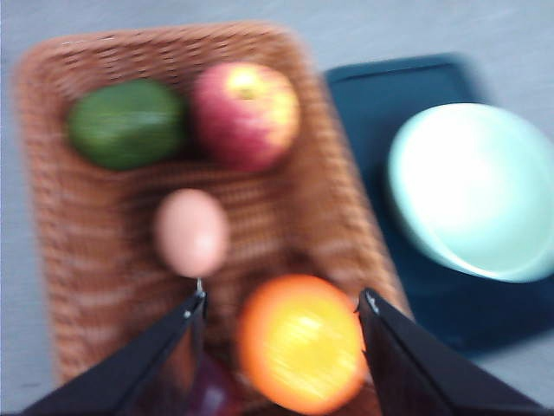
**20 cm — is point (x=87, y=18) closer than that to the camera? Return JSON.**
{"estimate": false}

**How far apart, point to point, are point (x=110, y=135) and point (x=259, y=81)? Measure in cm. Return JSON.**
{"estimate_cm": 10.3}

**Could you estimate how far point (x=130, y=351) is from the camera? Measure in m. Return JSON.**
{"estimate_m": 0.090}

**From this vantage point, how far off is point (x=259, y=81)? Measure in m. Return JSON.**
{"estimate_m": 0.266}

